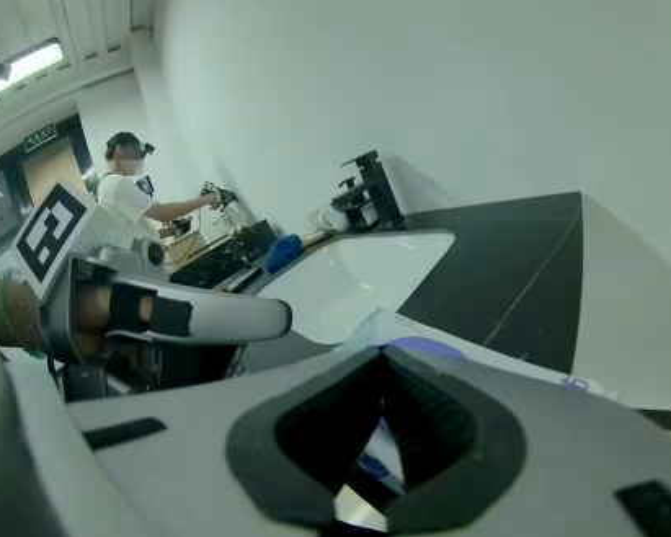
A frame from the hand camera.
Q1. What's the distance to pixel <154, 186> from the camera position?
A. 318.8 centimetres
B. 193.8 centimetres
C. 117.8 centimetres
A1. B

Q2. Which one is closer to the lens, pixel <330, 121> or pixel <250, 247>, in this image?
A. pixel <330, 121>
B. pixel <250, 247>
A2. A

Q3. Pixel <319, 195> — depth?
A. 116.5 centimetres
B. 167.1 centimetres
C. 239.7 centimetres
D. 81.2 centimetres
A3. D

